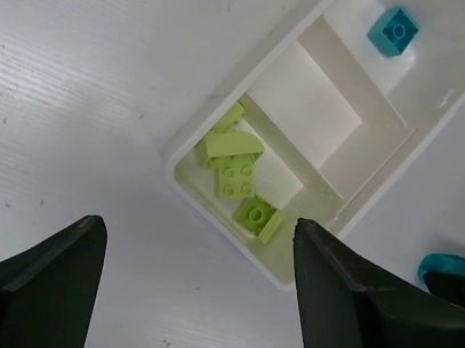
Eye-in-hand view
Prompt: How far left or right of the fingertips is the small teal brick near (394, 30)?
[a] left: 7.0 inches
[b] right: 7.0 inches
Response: [b]

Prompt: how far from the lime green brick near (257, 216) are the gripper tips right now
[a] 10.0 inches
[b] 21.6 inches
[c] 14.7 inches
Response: [a]

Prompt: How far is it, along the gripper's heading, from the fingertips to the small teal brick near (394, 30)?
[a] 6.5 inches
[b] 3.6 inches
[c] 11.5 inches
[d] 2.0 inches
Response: [c]

